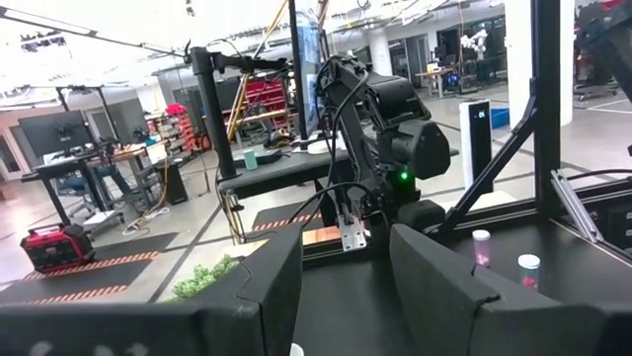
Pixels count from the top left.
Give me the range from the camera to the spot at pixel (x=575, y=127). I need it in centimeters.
356.3 cm
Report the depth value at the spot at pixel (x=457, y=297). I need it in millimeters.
64 mm
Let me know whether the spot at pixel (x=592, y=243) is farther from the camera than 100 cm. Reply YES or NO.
NO
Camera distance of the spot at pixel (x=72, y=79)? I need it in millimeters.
4254 mm
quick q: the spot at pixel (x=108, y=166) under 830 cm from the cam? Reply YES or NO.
YES
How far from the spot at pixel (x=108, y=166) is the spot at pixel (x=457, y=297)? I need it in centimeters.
432.3 cm
